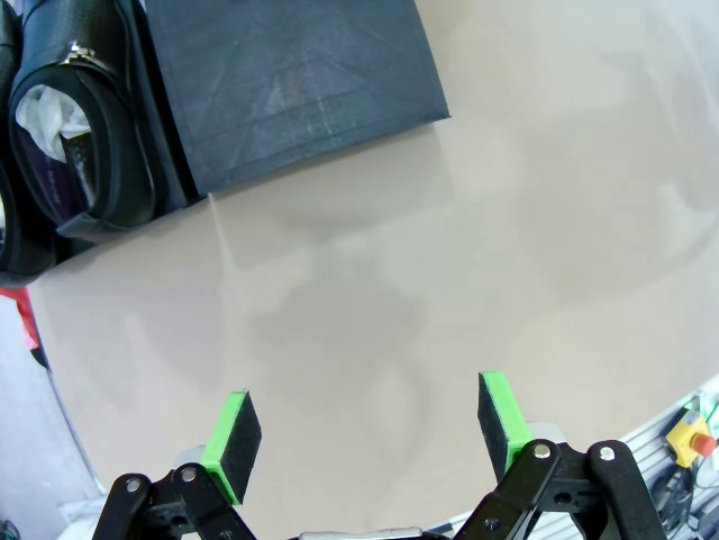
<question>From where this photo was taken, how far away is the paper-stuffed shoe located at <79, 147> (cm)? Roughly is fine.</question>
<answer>21 cm.</answer>
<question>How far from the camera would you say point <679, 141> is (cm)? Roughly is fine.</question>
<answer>39 cm.</answer>
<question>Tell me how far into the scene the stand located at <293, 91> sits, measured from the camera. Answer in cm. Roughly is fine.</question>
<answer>29 cm.</answer>
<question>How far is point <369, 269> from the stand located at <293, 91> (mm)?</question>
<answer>171 mm.</answer>
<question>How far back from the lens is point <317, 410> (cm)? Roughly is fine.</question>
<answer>38 cm.</answer>
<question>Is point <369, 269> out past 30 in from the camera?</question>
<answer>No.</answer>
